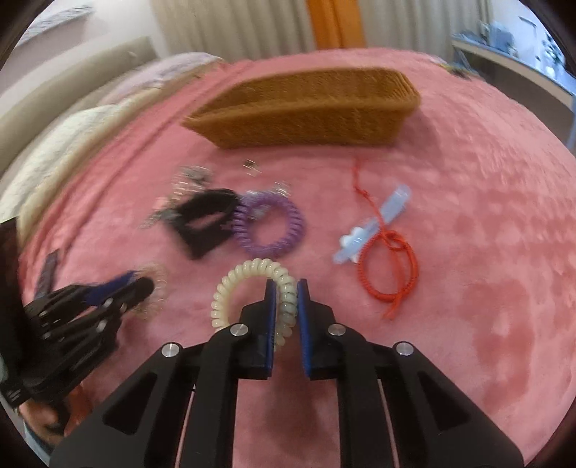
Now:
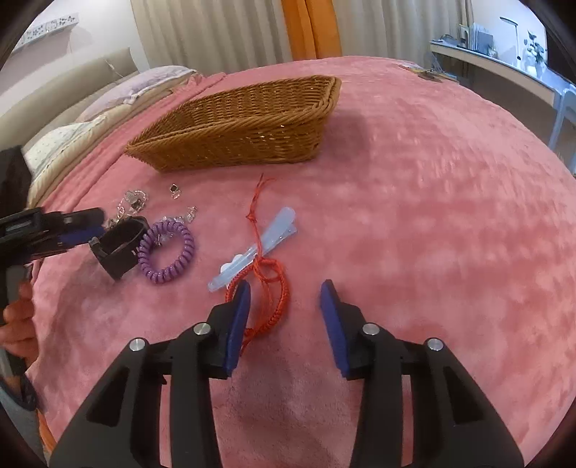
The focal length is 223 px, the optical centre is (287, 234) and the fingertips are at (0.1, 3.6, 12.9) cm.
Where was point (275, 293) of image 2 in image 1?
[404, 260]
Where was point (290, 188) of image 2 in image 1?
[384, 169]
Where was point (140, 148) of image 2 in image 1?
[207, 119]
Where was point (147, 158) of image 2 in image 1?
[209, 133]
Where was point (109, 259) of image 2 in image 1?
[196, 233]
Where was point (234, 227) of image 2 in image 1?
[339, 202]
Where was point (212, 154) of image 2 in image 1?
[292, 131]
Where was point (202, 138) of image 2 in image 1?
[286, 114]
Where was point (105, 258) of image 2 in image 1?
[190, 233]
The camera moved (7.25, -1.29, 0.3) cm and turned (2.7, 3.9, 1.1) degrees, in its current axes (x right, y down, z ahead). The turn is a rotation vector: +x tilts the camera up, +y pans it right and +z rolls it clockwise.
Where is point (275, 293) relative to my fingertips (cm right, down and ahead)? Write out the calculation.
In image 1: (404, 260)
Lens distortion: too large to triangulate
Depth by eye ≈ 12.7 cm
Right of the camera = (x - centre x) · depth / focal length = (275 - 287) · 12.7 / 223 = -0.7 cm
Down from the camera = (y - centre y) · depth / focal length = (293 - 234) · 12.7 / 223 = 3.4 cm
Offset = (right, down, depth) - fingertips = (-0.7, 3.4, 12.7) - (0.1, 3.6, 12.9) = (-0.8, -0.2, -0.2) cm
Between the fingers? yes
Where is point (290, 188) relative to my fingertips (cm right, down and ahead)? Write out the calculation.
In image 1: (384, 169)
Lens distortion: too large to triangulate
Depth by eye ≈ 19.0 cm
Right of the camera = (x - centre x) · depth / focal length = (290 - 287) · 19.0 / 223 = 0.3 cm
Down from the camera = (y - centre y) · depth / focal length = (188 - 234) · 19.0 / 223 = -3.9 cm
Offset = (right, down, depth) - fingertips = (0.3, -3.9, 19.0) - (0.1, 3.6, 12.9) = (0.2, -7.5, 6.1) cm
Between the fingers? no
